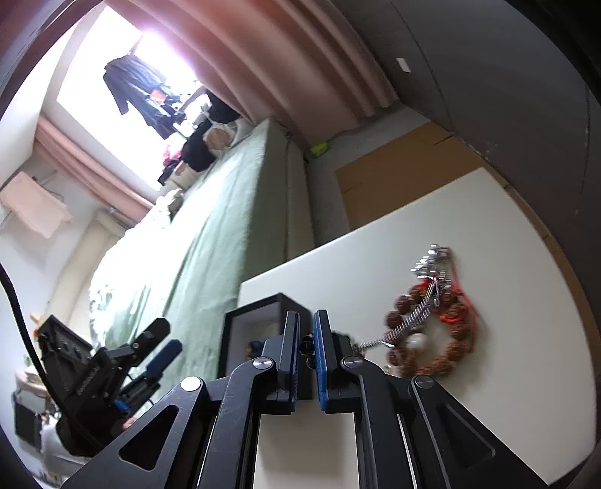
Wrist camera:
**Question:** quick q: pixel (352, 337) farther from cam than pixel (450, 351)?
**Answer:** Yes

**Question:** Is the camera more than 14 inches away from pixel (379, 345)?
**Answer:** No

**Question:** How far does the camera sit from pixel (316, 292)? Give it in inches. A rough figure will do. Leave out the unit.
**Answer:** 12

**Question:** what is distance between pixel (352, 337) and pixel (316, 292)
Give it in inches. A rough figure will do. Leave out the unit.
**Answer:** 3

